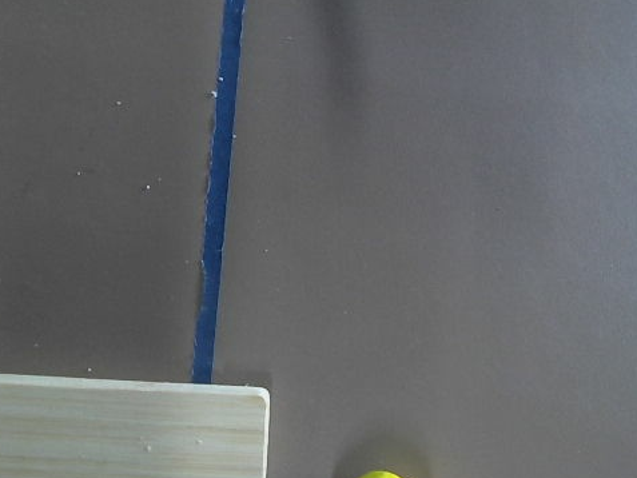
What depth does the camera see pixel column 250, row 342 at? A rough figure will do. It's about 31 centimeters away.
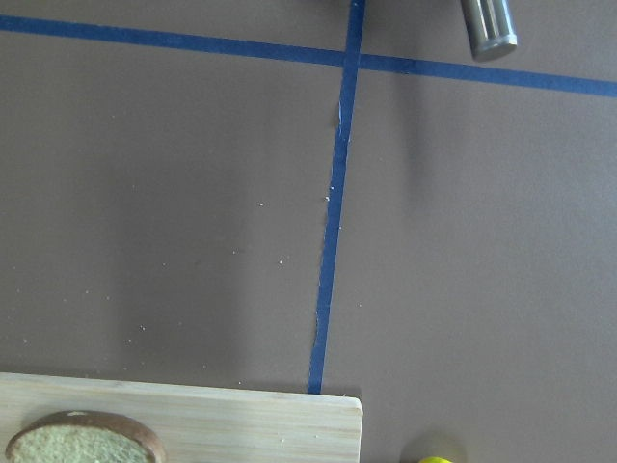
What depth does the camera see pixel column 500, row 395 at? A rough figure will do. It's about 33 centimeters away.
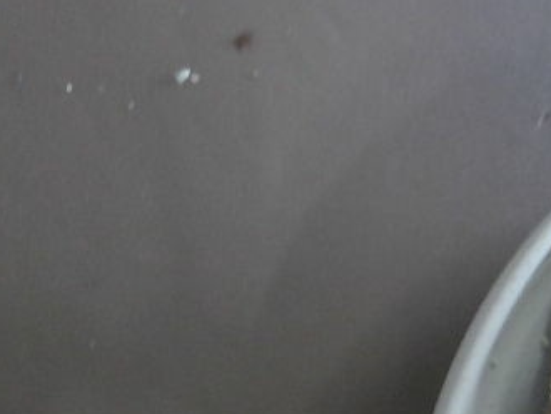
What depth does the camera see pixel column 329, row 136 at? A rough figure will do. It's about 19 centimeters away.
